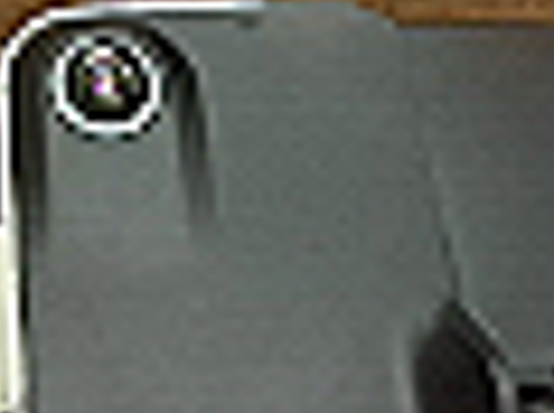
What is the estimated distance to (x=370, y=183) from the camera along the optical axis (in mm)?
468

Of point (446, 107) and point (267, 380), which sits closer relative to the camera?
point (267, 380)

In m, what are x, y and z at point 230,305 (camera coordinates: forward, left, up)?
(0.436, 0.023, -0.051)

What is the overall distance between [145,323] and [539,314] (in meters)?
0.23

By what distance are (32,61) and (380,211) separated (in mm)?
196

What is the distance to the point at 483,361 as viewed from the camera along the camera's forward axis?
0.42 metres

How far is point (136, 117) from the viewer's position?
17.95 inches

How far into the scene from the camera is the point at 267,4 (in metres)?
0.49

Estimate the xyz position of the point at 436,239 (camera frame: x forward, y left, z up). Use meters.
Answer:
(0.459, -0.088, -0.018)

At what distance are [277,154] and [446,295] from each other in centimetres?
11.9

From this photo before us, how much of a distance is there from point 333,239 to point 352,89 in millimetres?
92

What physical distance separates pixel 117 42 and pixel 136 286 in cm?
12.8

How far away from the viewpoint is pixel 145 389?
41.6 centimetres

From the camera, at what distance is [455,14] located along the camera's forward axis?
90.1cm

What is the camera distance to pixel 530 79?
555 mm

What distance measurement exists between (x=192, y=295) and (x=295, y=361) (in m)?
0.06

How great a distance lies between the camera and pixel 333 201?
462 millimetres

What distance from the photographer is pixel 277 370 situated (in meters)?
0.42

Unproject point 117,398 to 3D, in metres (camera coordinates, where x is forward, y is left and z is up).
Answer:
(0.413, 0.076, -0.093)
